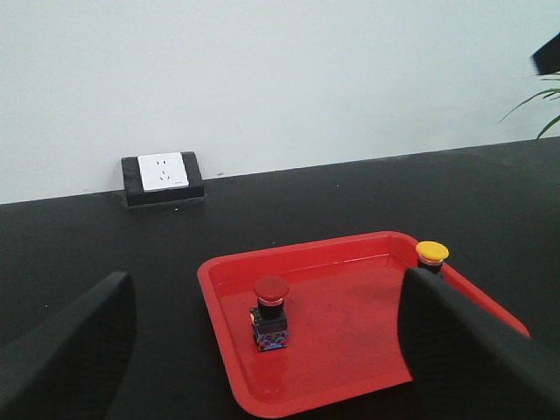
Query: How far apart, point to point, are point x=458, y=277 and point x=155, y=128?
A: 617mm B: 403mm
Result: A
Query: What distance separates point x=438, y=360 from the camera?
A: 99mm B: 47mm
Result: A
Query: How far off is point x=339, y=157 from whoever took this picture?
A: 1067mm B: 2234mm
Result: A
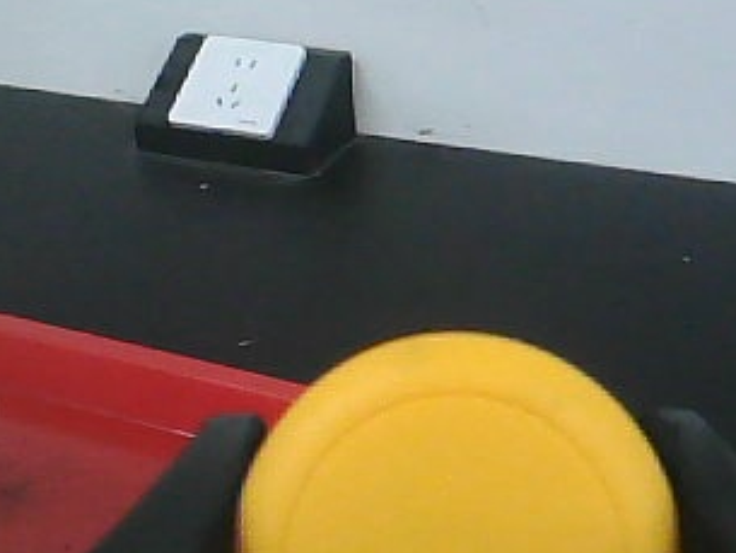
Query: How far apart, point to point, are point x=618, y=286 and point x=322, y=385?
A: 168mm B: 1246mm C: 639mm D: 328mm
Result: C
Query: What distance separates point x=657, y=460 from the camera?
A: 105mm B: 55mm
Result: A
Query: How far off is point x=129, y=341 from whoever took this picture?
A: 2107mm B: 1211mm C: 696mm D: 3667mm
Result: C
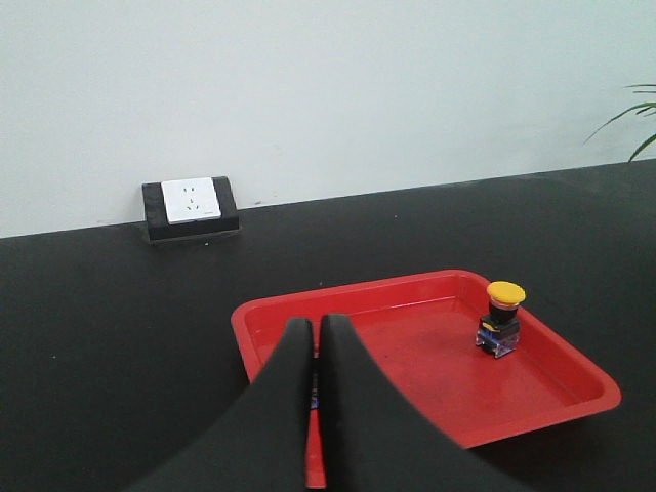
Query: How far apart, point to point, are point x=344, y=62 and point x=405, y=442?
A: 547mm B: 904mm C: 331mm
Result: B
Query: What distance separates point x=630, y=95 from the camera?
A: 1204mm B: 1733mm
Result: A
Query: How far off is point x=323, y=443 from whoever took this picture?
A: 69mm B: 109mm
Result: B
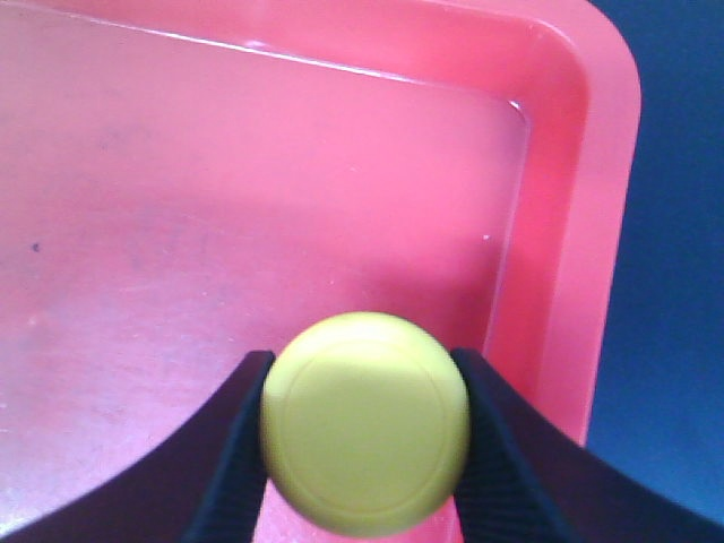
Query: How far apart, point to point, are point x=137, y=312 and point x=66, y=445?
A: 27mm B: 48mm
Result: B
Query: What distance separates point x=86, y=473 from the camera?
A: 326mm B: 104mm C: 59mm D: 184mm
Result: D
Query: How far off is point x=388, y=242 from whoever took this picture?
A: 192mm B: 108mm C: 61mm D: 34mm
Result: A
